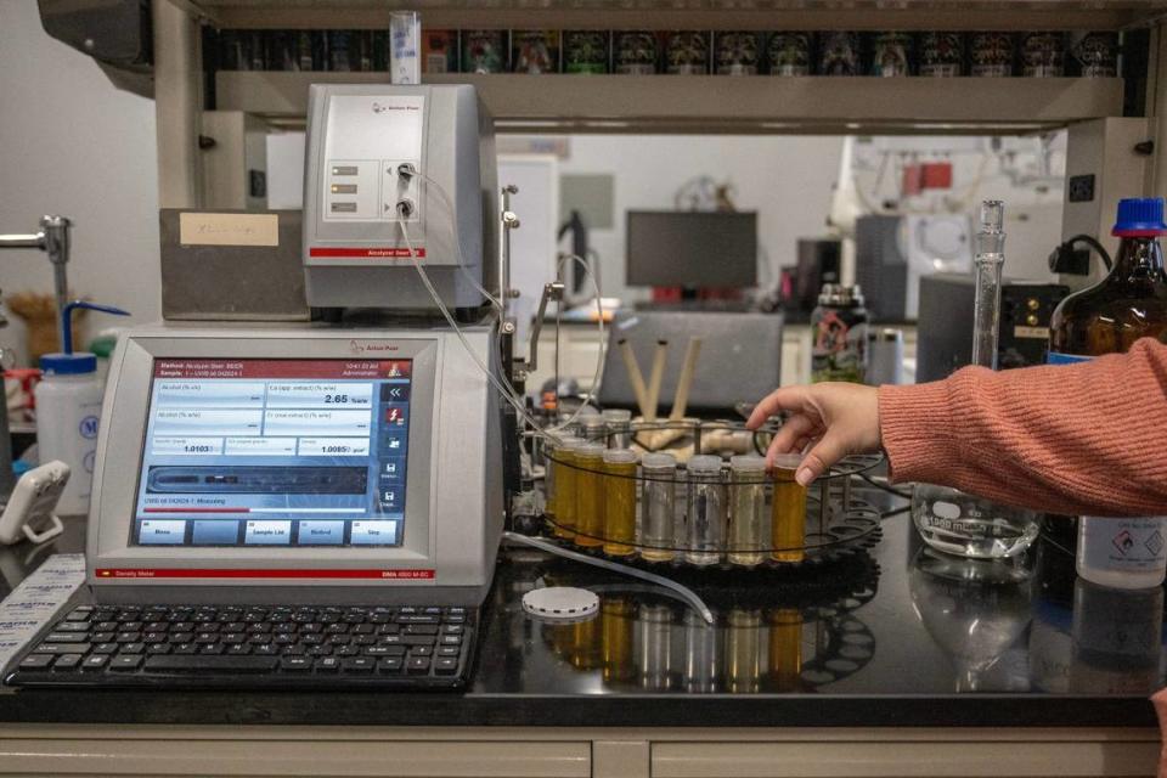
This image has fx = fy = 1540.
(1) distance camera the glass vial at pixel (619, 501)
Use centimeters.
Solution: 143.4
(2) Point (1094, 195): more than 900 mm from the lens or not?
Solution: yes
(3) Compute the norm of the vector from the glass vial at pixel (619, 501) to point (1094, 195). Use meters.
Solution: 0.704
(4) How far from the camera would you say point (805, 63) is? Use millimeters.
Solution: 1729
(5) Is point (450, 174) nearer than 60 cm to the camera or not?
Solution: no
